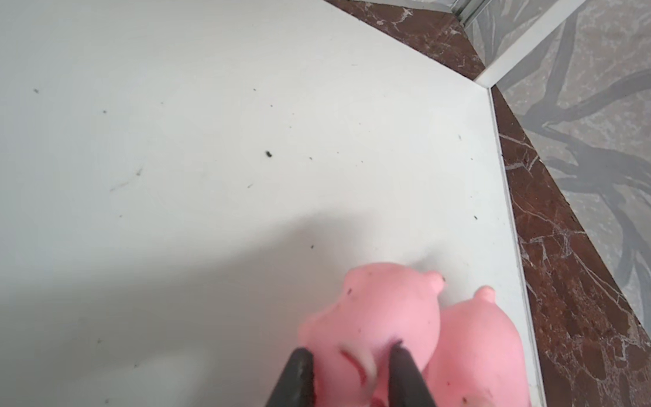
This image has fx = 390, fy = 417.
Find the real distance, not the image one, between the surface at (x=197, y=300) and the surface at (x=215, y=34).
98 mm
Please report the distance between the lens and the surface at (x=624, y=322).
454 mm
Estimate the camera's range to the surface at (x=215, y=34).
156 mm
